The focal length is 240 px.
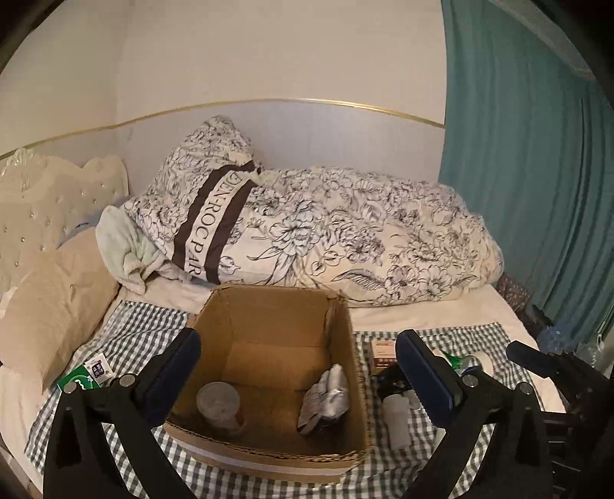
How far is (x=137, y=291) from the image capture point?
572 mm

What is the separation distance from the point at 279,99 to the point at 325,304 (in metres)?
1.079

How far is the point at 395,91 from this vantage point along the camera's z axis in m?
0.890

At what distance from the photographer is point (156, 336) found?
44.3 centimetres

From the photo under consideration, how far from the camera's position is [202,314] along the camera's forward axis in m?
0.339

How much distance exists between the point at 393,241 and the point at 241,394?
51.8 centimetres

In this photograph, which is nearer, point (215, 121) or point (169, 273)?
point (169, 273)

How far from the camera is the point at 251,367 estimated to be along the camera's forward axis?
41.4 cm

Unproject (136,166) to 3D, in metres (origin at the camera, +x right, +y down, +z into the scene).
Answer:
(-1.084, -0.655, 1.220)

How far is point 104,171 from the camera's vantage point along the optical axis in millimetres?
1021

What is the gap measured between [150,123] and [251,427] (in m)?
1.612

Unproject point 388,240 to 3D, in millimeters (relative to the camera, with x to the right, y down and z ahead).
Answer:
(244, -63, 603)

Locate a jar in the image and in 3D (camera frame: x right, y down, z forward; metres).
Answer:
(218, 401), at (-0.107, 0.185, 0.267)

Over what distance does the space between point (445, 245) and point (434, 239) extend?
40 millimetres

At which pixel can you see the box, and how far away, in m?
(345,326), 0.346 m

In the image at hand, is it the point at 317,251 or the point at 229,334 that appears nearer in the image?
the point at 229,334

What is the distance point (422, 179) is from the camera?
1101mm

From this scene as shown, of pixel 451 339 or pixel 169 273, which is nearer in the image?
pixel 451 339

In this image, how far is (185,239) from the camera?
51.5cm
